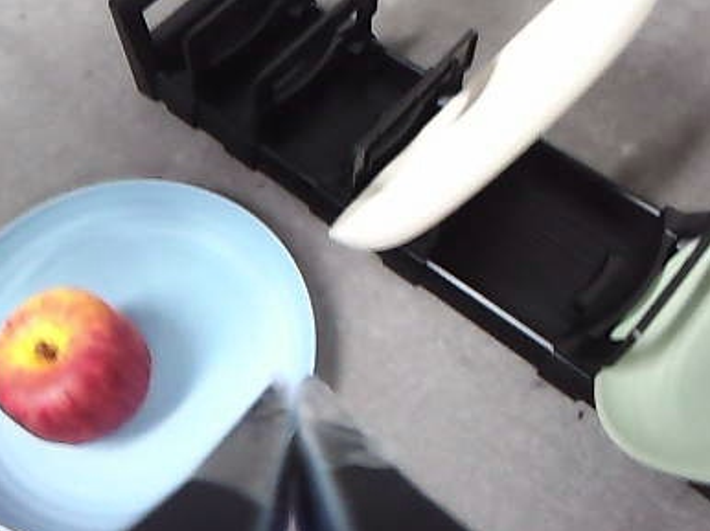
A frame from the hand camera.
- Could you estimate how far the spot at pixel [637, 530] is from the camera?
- Around 40 cm
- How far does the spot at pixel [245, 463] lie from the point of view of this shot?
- Around 10 cm
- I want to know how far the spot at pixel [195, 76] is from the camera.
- Around 47 cm
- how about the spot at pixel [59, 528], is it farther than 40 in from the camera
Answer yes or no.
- No
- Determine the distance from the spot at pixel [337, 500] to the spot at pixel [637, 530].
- Around 35 cm
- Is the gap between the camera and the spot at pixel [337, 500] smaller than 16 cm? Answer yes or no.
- Yes
